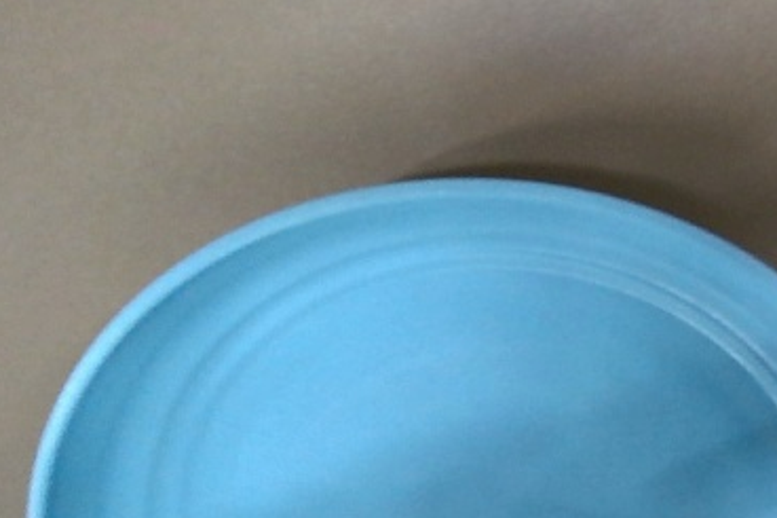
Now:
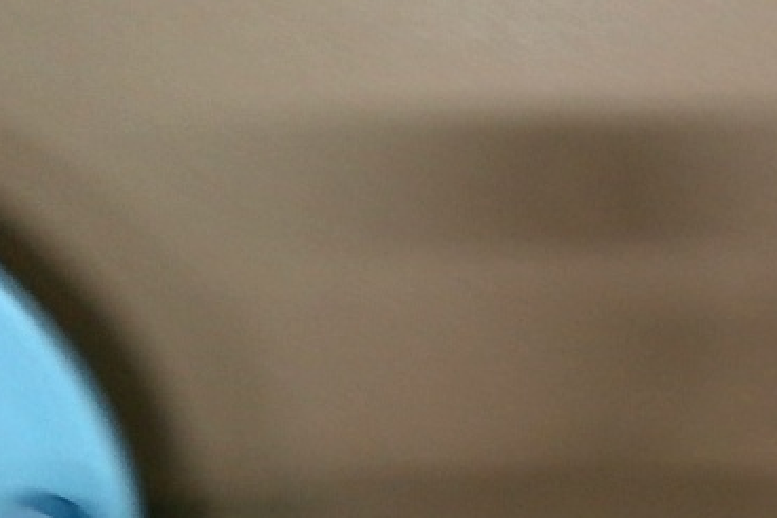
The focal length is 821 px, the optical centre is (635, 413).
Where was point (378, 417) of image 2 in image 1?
out of view
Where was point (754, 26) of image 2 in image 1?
out of view
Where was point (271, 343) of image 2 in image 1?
out of view
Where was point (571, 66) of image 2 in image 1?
out of view
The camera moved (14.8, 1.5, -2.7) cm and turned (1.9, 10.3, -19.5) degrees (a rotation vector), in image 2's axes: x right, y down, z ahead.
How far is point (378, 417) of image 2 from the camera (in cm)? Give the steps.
Same point in image 1: out of view, so can't triangulate
Depth by eye ≈ 22.7 cm
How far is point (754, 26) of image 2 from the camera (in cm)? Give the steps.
Same point in image 1: out of view, so can't triangulate
Depth by eye ≈ 19.3 cm
